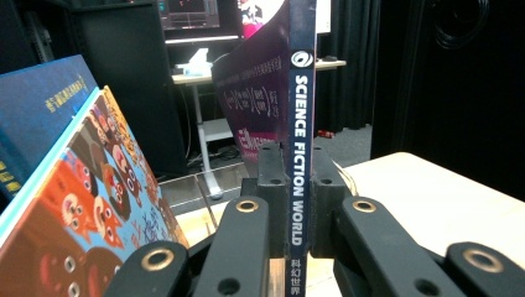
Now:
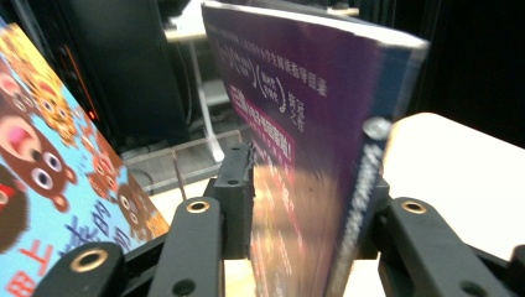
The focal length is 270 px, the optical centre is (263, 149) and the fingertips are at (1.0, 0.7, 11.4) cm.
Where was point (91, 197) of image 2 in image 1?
[148, 203]
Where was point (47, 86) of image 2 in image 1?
[122, 125]
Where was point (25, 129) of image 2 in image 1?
[120, 153]
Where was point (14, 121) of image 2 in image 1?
[116, 148]
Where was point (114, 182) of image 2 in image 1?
[156, 196]
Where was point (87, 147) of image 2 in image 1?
[142, 168]
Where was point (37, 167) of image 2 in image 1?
[128, 177]
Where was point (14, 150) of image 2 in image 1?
[119, 164]
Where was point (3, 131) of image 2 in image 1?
[114, 153]
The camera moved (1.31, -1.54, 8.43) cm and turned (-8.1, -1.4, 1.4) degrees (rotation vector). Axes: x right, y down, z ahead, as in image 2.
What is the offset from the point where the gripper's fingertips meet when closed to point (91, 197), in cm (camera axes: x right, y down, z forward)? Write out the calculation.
Same point in image 1: (148, 203)
Lens distortion: small
Without the rotation = (148, 203) rotated by (8.1, 1.4, -1.4) degrees = (159, 166)
Parallax in x = 159 - 91 = 68 px
Pixels from centre = 159 - 263 = -104 px
Depth = (focal length * move right - pixels from centre * move ahead) / parallax = (270 * 1.31 - (-104) * 8.43) / 68 = (353.7 - (-876.72)) / 68 = 1230.42 / 68 = 18.1 cm
Right of the camera: about -11.7 cm
Down from the camera: about 3.3 cm
From the fingertips = (right, down, depth) - fingertips = (-11.7, 3.3, 18.1) - (1.0, 0.7, 11.4) = (-12.7, 2.6, 6.7) cm
If I closed now, would that point be between the fingertips? no
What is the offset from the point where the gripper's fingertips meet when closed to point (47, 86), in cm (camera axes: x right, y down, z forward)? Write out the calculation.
Same point in image 1: (122, 125)
Lens distortion: small
Without the rotation = (122, 125) rotated by (8.1, 1.4, -1.4) degrees = (126, 90)
Parallax in x = 126 - 47 = 79 px
Pixels from centre = 126 - 263 = -137 px
Depth = (focal length * move right - pixels from centre * move ahead) / parallax = (270 * 1.31 - (-137) * 8.43) / 79 = (353.7 - (-1154.91)) / 79 = 1508.61 / 79 = 19.1 cm
Right of the camera: about -15.5 cm
Down from the camera: about -4.5 cm
From the fingertips = (right, down, depth) - fingertips = (-15.5, -4.5, 19.1) - (1.0, 0.7, 11.4) = (-16.5, -5.2, 7.7) cm
If I closed now, would that point be between the fingertips? no
